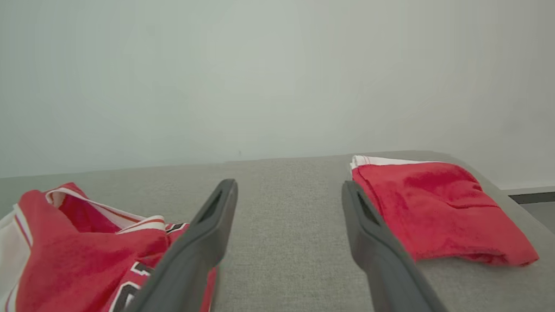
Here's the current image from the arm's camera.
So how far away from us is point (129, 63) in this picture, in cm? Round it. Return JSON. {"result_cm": 66}
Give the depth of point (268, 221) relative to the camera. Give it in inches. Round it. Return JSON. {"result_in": 12}
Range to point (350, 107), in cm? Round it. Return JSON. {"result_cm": 69}
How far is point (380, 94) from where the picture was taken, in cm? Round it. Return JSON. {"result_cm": 67}
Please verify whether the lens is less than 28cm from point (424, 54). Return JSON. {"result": false}
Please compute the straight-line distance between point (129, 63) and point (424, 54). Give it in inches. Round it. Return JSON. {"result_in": 28}
